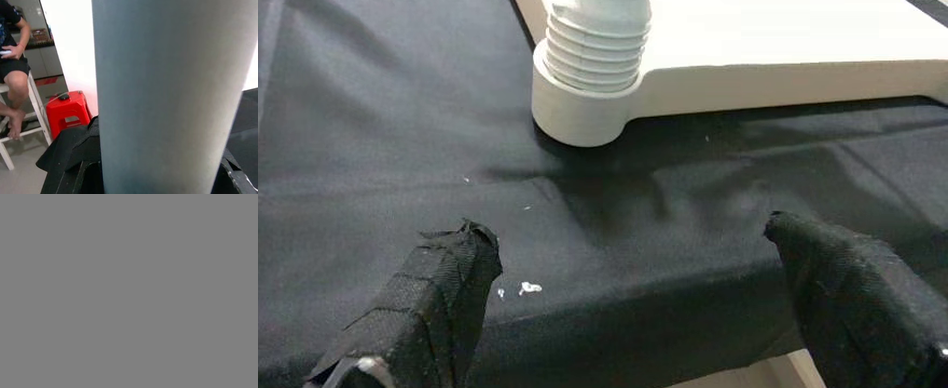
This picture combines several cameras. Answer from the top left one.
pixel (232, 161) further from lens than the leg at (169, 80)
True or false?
true
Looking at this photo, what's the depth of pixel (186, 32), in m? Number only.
0.039
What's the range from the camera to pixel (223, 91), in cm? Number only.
4.7
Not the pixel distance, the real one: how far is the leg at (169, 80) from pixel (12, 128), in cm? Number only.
140.9
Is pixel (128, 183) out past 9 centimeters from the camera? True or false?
false
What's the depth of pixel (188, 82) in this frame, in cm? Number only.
4.3
